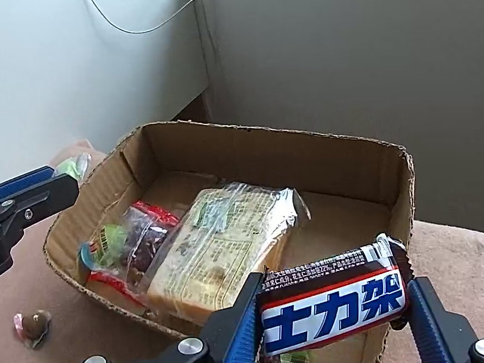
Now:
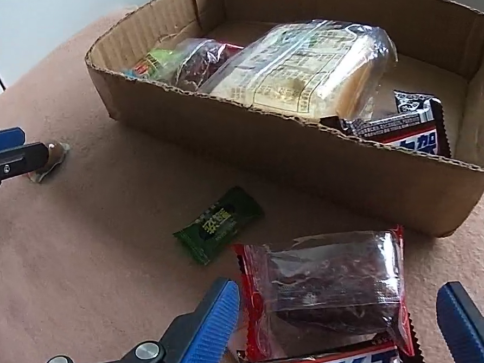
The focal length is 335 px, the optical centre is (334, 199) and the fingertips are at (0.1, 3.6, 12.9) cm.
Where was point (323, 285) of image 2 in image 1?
out of view
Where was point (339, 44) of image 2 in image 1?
[249, 225]
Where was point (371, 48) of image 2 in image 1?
[280, 223]
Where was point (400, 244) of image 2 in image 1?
out of view
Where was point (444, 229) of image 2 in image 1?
out of view
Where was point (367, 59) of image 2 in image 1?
[275, 238]
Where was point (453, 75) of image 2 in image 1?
[374, 206]
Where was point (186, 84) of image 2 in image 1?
[131, 272]
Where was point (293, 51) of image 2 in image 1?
[213, 235]
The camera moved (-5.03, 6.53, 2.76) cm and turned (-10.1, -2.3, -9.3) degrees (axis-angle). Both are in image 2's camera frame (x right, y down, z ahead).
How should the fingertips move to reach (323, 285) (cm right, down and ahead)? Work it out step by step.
Match in image 1: out of view, so can't triangulate
Estimated depth: about 12.1 cm
Right of the camera = (x - centre x) * depth / focal length = (323 - 334) * 12.1 / 335 = -0.4 cm
Down from the camera = (y - centre y) * depth / focal length = (285 - 199) * 12.1 / 335 = 3.1 cm
Offset = (right, down, depth) - fingertips = (-0.4, 3.1, 12.1) - (0.1, 3.6, 12.9) = (-0.5, -0.5, -0.8) cm
Would closing now pinch that exact spot? yes
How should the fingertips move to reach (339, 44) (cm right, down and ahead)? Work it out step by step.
Match in image 1: (249, 225)
Lens distortion: too large to triangulate
Estimated depth: about 19.0 cm
Right of the camera: about 0.3 cm
Down from the camera: about -9.5 cm
Offset = (right, down, depth) - fingertips = (0.3, -9.5, 19.0) - (0.1, 3.6, 12.9) = (0.2, -13.1, 6.1) cm
Would closing now pinch that exact spot? no
